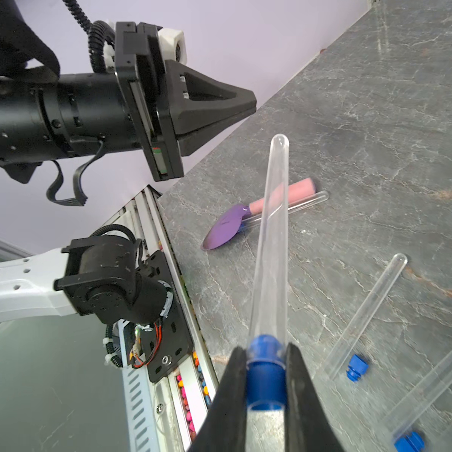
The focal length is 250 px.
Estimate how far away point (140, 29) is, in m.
0.174
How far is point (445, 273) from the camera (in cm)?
25.9
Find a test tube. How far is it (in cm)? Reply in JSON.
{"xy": [423, 394], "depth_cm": 22.1}
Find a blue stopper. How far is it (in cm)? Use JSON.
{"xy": [265, 372], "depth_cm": 8.2}
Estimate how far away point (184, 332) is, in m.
0.355
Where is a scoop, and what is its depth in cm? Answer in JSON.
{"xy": [301, 190], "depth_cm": 37.3}
